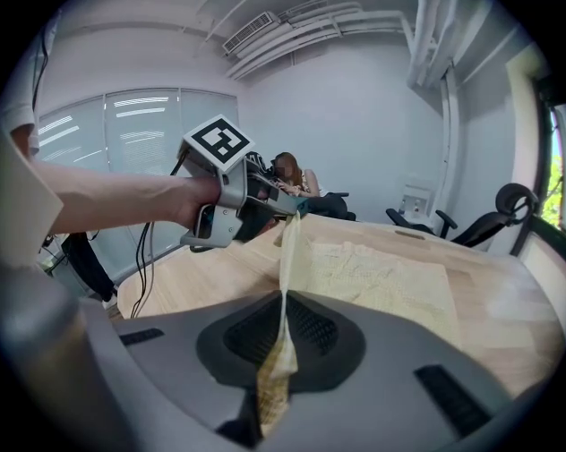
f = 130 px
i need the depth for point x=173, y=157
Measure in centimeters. 148.4
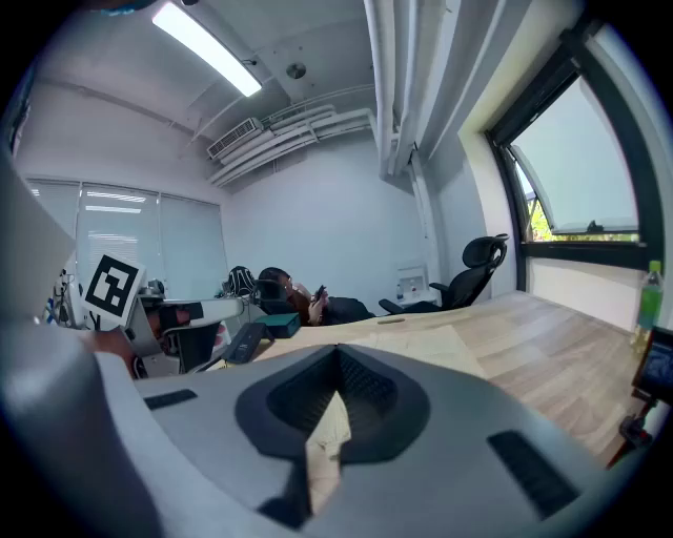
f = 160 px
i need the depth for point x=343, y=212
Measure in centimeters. 209.8
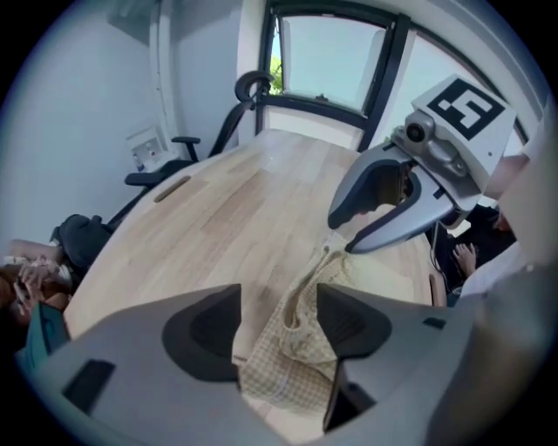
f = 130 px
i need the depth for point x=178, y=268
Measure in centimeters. 16.3
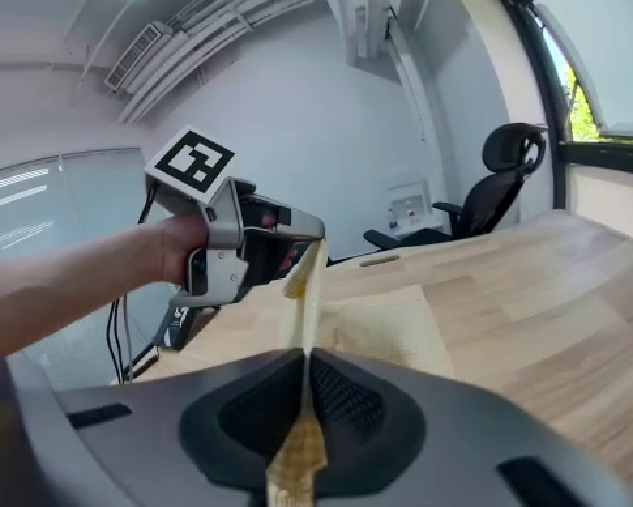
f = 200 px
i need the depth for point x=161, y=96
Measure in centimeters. 156.4
